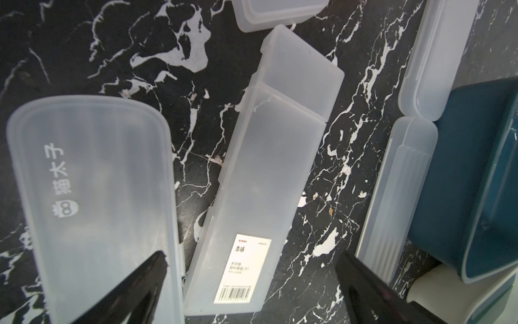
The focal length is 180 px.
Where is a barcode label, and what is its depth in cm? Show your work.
Position in the image: (232, 293)
Edge pixels: (220, 293), (249, 293)
Span in the image = 249 - 220 = 29 px
Physical span ≈ 2.4 cm
Depth = focal length × physical span / span in the image = 180 × 2.4 / 29 = 14.9 cm
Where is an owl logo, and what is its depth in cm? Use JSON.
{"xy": [65, 208], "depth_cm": 10.3}
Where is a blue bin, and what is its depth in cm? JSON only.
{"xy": [464, 223], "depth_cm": 20.5}
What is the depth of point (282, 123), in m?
0.136
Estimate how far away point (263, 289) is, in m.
0.156
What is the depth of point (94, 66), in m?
0.107
